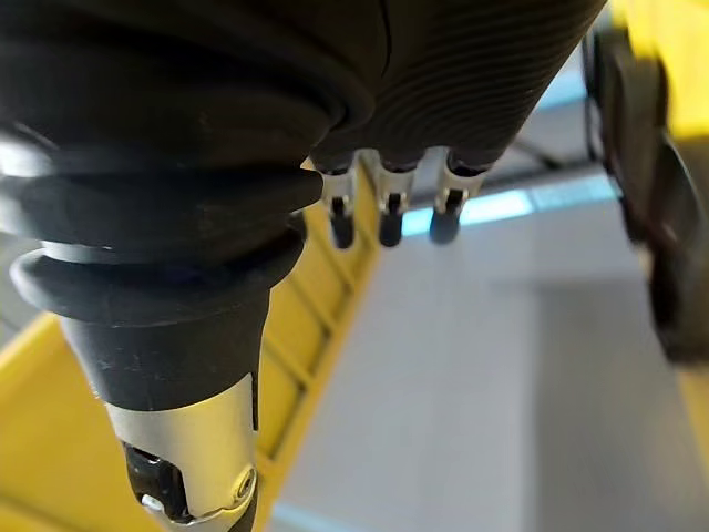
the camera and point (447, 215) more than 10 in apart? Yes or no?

No

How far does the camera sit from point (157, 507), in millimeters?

75 mm

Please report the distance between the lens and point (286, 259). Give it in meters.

0.068 m

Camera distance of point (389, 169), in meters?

0.123 m

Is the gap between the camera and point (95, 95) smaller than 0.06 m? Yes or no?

Yes

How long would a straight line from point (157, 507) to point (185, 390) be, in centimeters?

3.3 cm

